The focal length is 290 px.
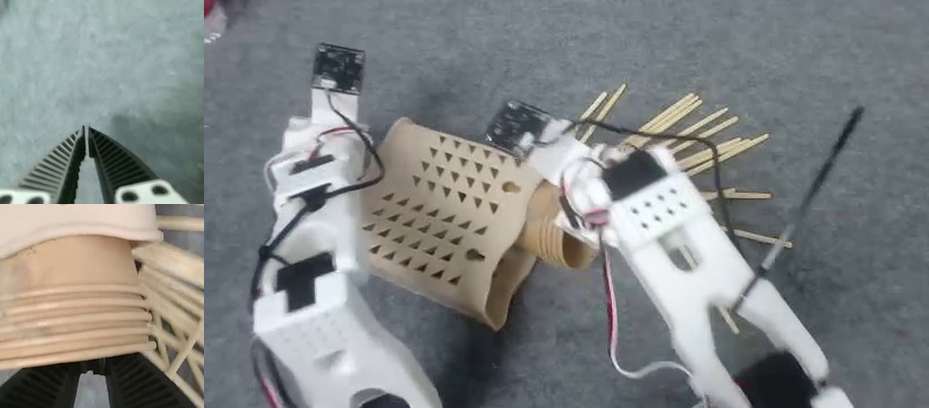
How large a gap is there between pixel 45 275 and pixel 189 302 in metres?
0.146

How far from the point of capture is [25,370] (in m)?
0.100

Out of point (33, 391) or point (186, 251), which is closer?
point (33, 391)

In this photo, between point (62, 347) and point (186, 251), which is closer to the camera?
point (62, 347)

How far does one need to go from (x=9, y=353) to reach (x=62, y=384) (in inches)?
0.80

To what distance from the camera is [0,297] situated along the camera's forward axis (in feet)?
0.323

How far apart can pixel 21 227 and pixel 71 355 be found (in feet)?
0.150

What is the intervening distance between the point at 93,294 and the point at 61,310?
1.1 centimetres

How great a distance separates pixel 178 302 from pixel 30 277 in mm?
143

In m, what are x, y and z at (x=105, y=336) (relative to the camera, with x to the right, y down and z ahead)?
(0.001, 0.010, 0.092)

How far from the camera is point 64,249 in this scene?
0.098 metres

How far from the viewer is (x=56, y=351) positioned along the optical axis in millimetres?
88

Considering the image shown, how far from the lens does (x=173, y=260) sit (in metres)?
0.208

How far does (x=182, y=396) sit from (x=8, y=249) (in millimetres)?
74

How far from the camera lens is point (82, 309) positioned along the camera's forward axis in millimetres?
92

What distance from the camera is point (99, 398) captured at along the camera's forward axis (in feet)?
0.719

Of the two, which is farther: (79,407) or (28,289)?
(79,407)

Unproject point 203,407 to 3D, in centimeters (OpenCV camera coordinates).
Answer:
(8.0, 8.1, 23.4)

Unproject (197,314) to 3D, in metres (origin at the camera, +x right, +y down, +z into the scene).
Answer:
(0.073, 0.006, 0.219)

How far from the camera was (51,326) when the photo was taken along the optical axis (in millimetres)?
90

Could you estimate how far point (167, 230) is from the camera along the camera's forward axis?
0.680 ft
